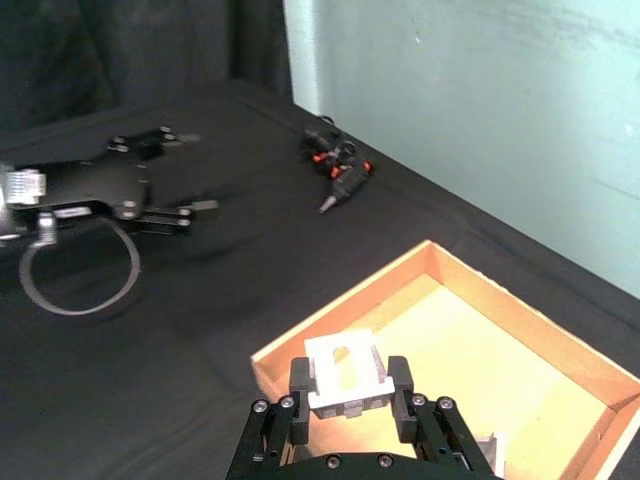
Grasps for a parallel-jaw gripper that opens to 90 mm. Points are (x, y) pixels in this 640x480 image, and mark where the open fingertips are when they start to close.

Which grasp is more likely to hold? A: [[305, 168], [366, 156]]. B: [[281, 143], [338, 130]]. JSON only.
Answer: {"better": "A", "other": "off_balance"}

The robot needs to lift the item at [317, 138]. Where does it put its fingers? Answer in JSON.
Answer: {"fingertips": [[307, 167], [372, 159]]}

